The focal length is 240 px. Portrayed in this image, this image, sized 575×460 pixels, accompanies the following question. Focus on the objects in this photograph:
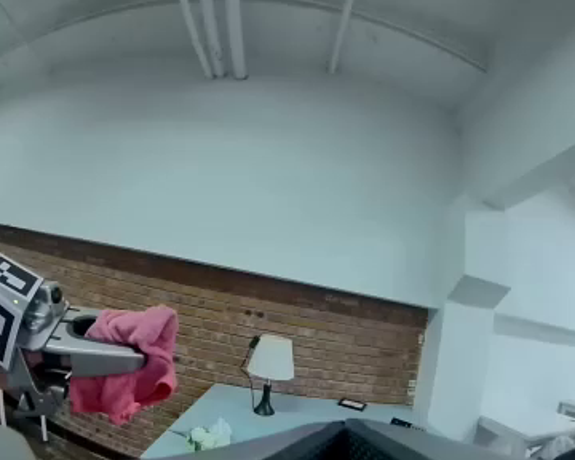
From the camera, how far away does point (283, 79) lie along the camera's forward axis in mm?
1765

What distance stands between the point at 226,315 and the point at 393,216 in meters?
1.15

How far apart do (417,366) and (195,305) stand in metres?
1.42

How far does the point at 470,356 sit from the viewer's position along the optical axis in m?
1.01

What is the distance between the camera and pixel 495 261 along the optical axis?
1062 millimetres

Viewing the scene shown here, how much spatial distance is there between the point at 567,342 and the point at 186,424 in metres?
3.02

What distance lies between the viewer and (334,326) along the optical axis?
1.30m

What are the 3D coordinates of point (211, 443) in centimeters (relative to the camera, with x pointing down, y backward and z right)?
(58.9, -53.7, -26.3)

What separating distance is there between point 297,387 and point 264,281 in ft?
2.11

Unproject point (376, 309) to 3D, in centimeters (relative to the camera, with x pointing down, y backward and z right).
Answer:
(46.7, -132.2, 52.5)

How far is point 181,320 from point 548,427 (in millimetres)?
2288

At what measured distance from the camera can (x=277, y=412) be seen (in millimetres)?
911

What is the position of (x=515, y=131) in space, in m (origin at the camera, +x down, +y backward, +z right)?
(-0.641, -0.972, 1.182)

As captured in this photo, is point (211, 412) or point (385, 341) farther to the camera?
point (385, 341)

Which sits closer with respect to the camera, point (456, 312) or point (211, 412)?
point (211, 412)

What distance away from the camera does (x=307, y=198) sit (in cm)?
141.7

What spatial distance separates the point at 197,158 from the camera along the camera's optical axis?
5.063ft

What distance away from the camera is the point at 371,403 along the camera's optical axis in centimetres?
111.0

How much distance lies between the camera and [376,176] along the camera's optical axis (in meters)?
1.46

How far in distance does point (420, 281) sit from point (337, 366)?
713 mm

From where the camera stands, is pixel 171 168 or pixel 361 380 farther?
pixel 171 168
